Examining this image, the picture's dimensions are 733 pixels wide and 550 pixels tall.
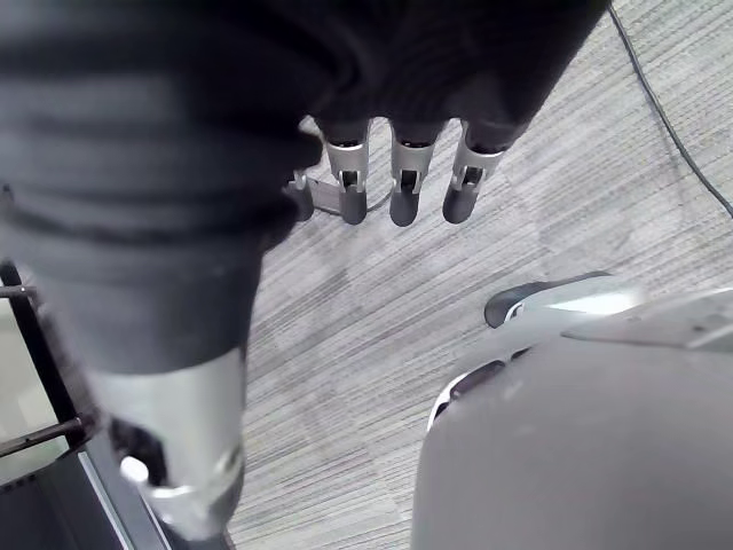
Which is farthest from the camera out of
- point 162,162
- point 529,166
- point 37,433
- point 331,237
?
point 37,433

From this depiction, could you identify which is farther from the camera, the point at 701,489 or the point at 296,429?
the point at 296,429

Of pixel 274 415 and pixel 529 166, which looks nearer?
pixel 529 166

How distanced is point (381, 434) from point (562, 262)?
419mm

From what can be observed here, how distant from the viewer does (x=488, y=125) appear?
0.10 m

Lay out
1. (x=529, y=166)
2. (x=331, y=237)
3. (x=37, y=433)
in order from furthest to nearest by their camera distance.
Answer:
(x=37, y=433)
(x=331, y=237)
(x=529, y=166)

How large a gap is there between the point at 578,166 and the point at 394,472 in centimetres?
58.2

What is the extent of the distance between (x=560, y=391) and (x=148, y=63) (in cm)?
11.3

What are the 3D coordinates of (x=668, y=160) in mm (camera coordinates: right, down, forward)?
(410, -166, 455)

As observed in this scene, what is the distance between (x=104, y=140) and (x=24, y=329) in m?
1.27

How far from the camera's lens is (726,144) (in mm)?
429

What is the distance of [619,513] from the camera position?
0.206ft

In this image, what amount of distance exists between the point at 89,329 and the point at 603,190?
591 mm

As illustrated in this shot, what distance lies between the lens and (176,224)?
5.6cm

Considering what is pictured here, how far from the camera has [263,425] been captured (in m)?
0.74

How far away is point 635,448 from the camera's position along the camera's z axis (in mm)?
71

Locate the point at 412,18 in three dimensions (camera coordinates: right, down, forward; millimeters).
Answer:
(10, -50, 65)

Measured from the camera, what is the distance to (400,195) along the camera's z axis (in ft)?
0.58

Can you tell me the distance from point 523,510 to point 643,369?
0.169ft

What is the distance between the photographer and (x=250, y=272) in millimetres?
69

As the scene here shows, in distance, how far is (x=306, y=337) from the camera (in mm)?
685

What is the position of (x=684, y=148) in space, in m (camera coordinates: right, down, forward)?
(0.426, -0.180, 0.447)
